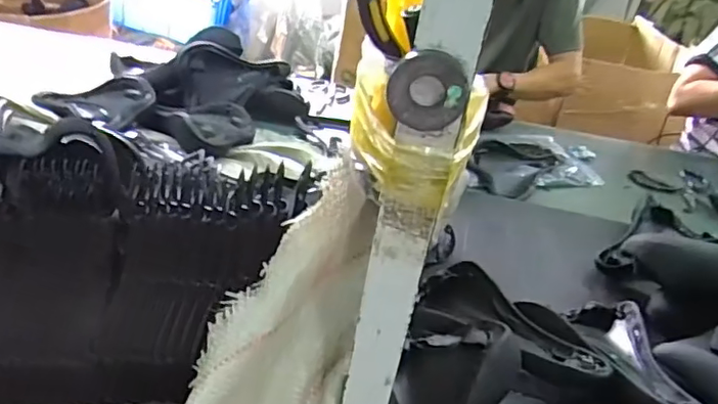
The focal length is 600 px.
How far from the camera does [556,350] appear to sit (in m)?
0.695

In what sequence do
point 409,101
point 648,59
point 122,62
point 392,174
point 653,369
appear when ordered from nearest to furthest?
point 409,101 → point 392,174 → point 653,369 → point 122,62 → point 648,59

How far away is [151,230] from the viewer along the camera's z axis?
0.560 meters

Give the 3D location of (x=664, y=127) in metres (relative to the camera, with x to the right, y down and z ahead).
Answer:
(0.832, -0.203, 1.691)

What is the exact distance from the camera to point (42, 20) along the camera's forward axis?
174.2cm

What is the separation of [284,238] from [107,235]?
0.169 meters

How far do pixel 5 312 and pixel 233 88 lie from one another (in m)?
0.769

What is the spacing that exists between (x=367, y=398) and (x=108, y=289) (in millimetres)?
267

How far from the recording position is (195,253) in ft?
1.876

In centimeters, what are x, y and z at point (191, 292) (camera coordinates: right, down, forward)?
(-16.3, 8.8, 57.8)

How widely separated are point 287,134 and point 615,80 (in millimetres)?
1100

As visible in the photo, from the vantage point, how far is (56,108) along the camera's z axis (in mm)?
1128

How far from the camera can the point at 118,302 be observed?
57.0 centimetres

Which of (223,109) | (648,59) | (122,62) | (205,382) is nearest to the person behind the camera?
(205,382)

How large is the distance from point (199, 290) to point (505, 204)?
2.145ft

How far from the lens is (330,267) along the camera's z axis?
1.856ft

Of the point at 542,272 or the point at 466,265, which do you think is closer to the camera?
the point at 466,265

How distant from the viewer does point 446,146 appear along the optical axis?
0.396m

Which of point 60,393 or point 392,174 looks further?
point 60,393

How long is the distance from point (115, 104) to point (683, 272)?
97.3cm

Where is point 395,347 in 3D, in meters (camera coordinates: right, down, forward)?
(0.029, 0.119, 0.493)

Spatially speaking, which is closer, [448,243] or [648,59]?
[448,243]

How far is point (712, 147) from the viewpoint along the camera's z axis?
1.510m
